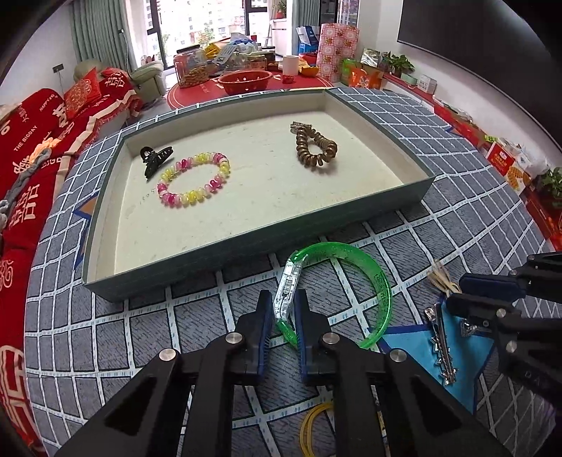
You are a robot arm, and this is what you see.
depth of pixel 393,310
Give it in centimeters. approximately 12.6 cm
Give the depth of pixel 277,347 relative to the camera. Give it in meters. approximately 0.116 m
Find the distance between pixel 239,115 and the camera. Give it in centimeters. approximately 24.6 cm
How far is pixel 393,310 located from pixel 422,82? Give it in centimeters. approximately 227.1 cm
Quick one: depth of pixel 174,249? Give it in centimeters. approximately 14.7 cm
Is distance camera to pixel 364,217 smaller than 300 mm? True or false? true
